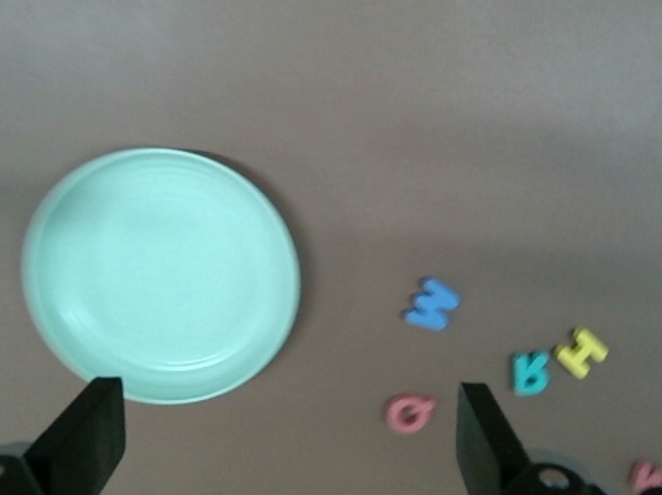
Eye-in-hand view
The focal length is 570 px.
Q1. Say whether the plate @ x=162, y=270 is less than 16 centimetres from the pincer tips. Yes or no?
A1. No.

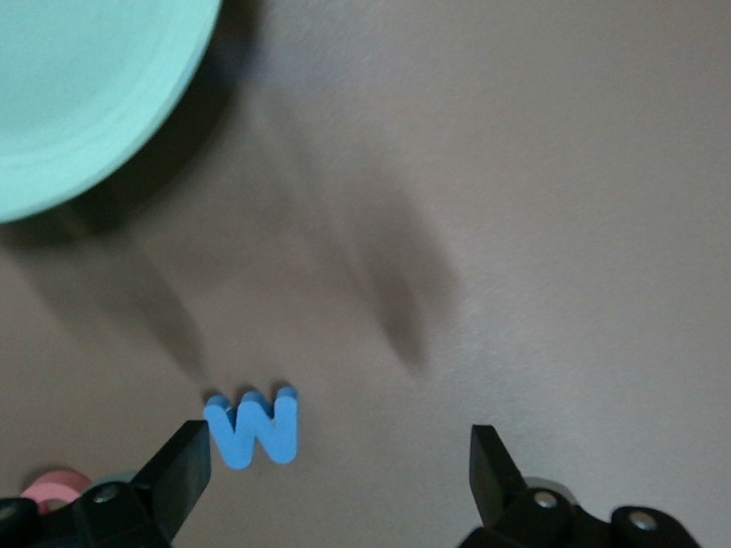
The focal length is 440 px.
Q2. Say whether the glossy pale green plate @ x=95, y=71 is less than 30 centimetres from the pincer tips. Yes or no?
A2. Yes.

